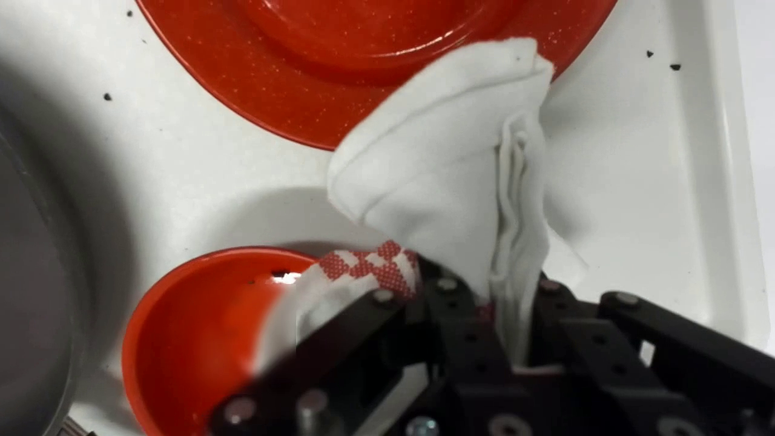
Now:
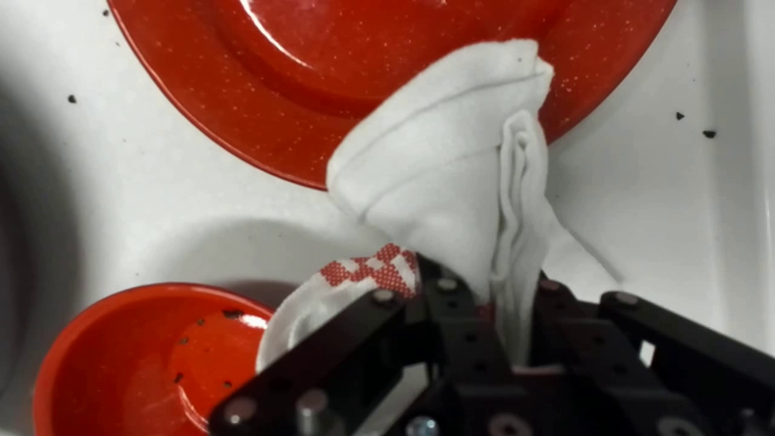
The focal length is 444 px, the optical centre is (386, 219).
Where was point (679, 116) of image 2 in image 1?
[649, 54]
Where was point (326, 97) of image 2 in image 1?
[342, 70]
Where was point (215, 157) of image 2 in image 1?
[246, 135]
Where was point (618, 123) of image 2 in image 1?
[598, 65]
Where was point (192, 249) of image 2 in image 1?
[234, 220]
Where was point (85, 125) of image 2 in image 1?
[123, 119]
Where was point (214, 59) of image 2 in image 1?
[239, 46]
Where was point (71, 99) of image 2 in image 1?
[107, 97]
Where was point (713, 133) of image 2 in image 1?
[678, 66]
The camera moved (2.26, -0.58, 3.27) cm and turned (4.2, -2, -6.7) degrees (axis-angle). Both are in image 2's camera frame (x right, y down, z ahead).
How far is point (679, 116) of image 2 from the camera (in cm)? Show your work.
Same point in image 1: (649, 54)
Lens distortion: small
With the camera's turn undone = (649, 54) rotated by (-4.2, 2, 6.7) degrees = (680, 119)
Disparity in y = 119 - 116 = 3 px, too small to triangulate
Depth by eye: about 20.7 cm
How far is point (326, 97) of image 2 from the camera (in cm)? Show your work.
Same point in image 1: (342, 70)
Lens distortion: small
With the camera's turn undone = (342, 70) rotated by (-4.2, 2, 6.7) degrees = (374, 103)
Disparity in x = 374 - 326 = 48 px
Pixels from centre = 374 - 386 = -12 px
Depth = (focal length * move right - pixels from centre * move ahead) / disparity = (444 * 2.26 - (-12) * 3.27) / 48 = (1003.44 - (-39.24)) / 48 = 1042.68 / 48 = 21.7 cm
